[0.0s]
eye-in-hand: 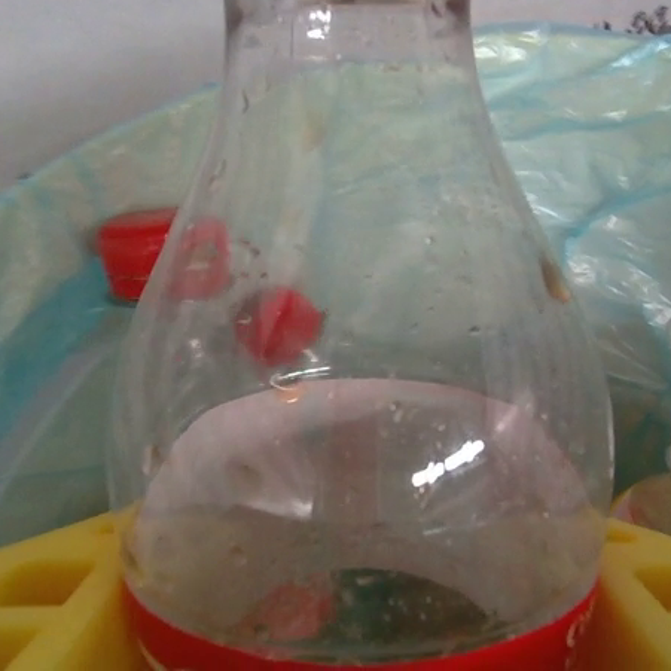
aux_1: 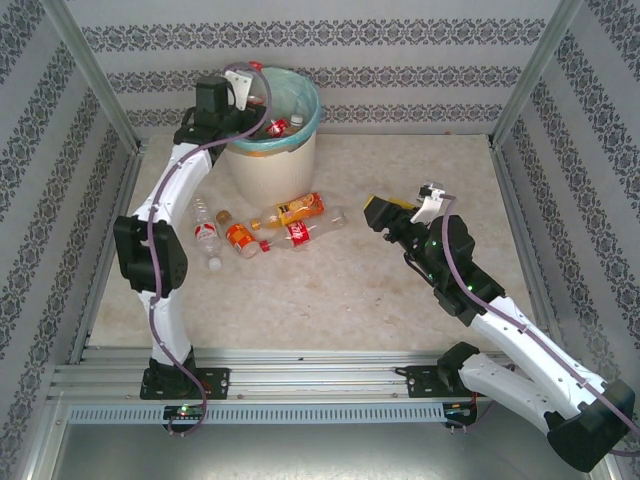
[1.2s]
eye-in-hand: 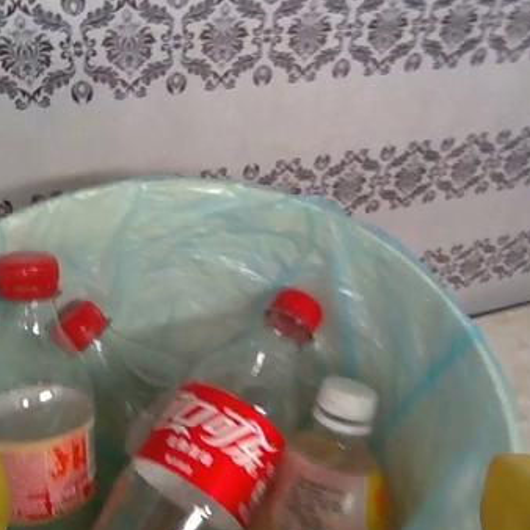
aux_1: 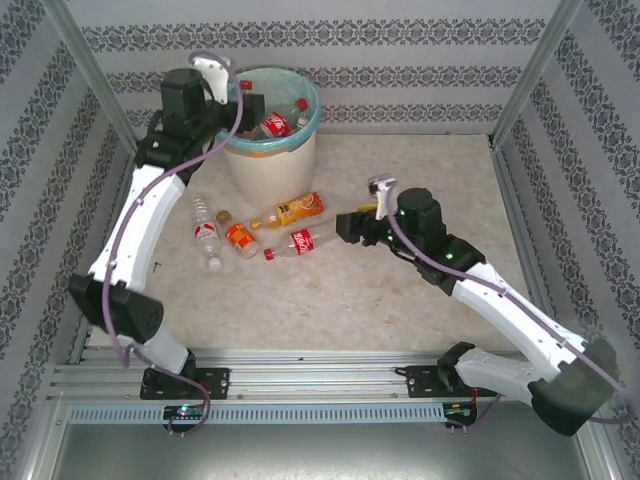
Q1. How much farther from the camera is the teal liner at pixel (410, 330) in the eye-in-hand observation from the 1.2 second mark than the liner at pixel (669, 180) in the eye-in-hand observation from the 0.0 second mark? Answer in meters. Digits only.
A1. 0.133

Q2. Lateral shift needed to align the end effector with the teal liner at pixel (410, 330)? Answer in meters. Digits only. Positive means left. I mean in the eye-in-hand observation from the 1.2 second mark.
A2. -0.081

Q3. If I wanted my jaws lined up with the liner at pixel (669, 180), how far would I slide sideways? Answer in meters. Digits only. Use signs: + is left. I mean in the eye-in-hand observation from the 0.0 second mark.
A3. -0.089

